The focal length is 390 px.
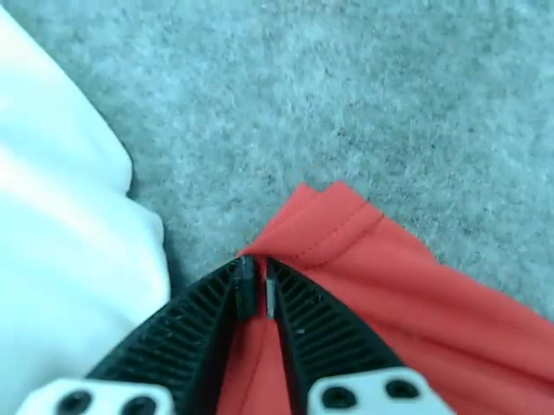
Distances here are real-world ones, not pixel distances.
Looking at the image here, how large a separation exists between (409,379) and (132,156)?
11.4 centimetres

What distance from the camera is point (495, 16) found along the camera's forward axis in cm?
15.7

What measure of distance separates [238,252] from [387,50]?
0.316 ft

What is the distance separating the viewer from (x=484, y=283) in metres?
0.153

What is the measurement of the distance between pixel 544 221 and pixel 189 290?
0.466ft

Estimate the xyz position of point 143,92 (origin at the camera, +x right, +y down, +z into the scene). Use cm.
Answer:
(-4.5, -4.0, 14.3)

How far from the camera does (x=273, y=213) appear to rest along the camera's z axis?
0.482 feet

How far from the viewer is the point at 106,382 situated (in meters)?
0.079

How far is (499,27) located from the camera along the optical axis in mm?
158

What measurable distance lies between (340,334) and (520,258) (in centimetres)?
10.6

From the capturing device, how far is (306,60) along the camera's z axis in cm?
14.9

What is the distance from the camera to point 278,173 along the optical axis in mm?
147

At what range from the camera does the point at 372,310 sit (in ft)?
0.445

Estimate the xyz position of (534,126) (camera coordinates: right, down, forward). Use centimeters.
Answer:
(10.7, -3.0, 15.8)

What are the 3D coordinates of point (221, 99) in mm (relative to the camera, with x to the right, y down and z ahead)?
(-17, -38, 146)

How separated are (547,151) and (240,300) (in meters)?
0.136

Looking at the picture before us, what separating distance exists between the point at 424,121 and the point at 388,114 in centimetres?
1.5

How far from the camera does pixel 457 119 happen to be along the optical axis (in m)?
0.155
